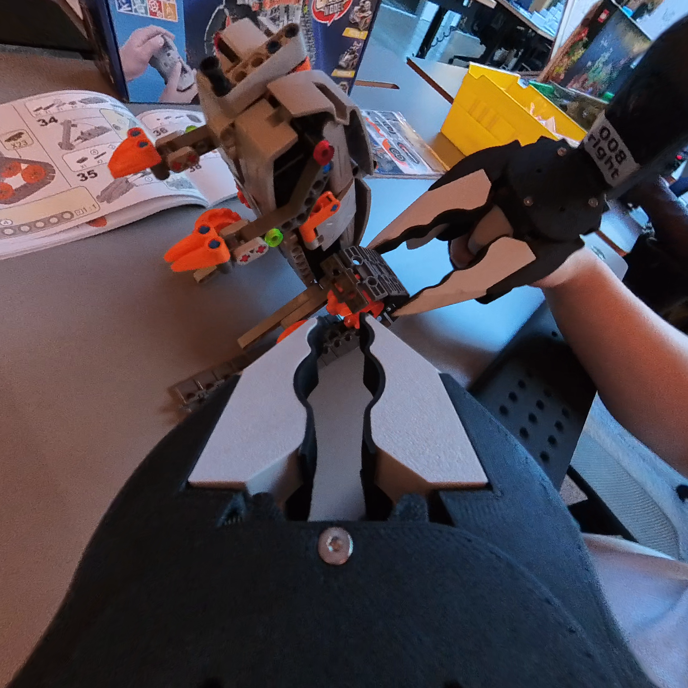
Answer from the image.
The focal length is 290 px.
* **pixel (624, 495) depth from viewpoint:** 0.409 m
* **measured depth of pixel (417, 14):** 4.329 m
* **closest between pixel (584, 351) and pixel (143, 411):** pixel (143, 411)
* **pixel (90, 387) observed depth:** 0.165 m
* **3D distance between pixel (417, 14) and pixel (624, 495):** 6.520 m
* **3D distance between pixel (90, 387) and pixel (584, 351):** 0.418 m
